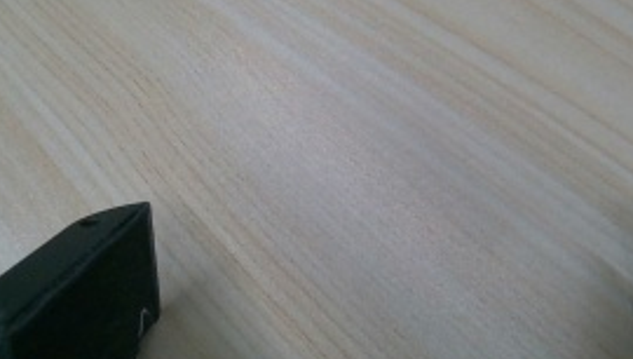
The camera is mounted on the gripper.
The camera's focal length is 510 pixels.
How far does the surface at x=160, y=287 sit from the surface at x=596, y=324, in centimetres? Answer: 8.5
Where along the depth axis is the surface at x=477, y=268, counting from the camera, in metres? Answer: 0.100
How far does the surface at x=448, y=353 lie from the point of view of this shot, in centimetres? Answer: 9.3
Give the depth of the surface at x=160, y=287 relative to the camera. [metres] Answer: 0.103
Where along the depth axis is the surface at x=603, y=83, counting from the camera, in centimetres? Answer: 11.9
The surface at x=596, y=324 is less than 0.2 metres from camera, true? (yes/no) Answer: yes
